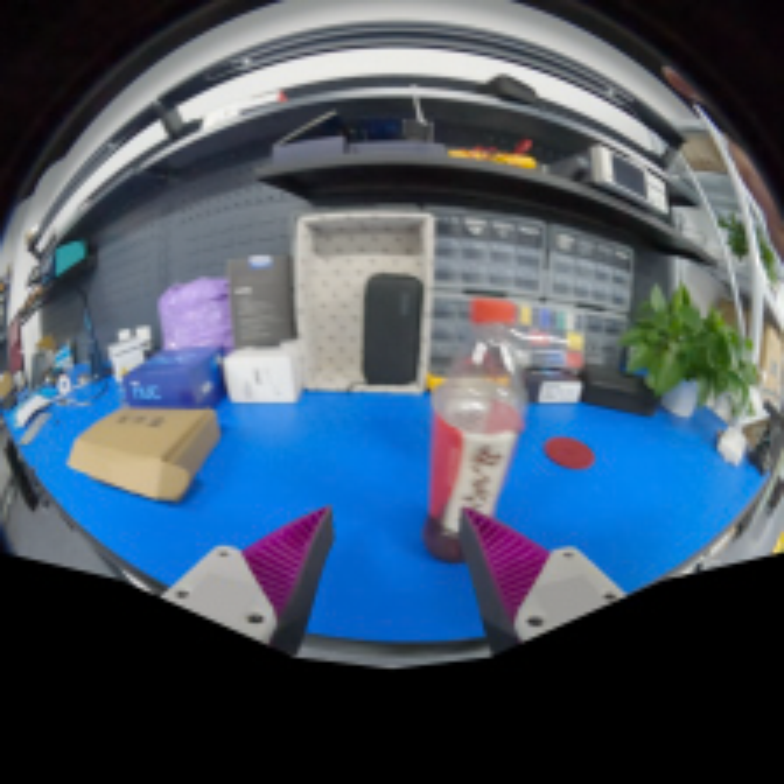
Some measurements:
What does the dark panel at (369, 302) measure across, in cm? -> It measures about 9.8cm.
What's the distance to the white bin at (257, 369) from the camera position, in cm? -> Maybe 53.8cm.
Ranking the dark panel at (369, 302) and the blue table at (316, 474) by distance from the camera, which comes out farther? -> My answer is the dark panel.
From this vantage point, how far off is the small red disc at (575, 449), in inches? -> Estimated at 16.4in.
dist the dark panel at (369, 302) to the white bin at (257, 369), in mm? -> Around 245mm, point to point.
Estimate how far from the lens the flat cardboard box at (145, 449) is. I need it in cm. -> It's 28.0cm away.
